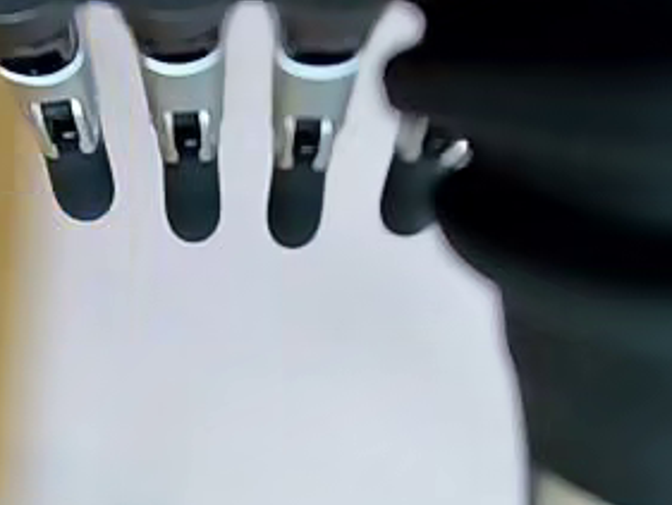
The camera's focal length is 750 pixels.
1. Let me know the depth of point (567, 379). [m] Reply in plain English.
Maybe 0.063 metres.
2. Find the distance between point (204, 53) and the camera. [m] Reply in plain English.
Estimated at 0.129 metres.
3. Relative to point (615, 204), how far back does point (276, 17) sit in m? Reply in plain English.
Estimated 0.051 metres.
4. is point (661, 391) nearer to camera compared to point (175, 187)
yep
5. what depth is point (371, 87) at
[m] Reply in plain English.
Estimated at 0.362 metres.
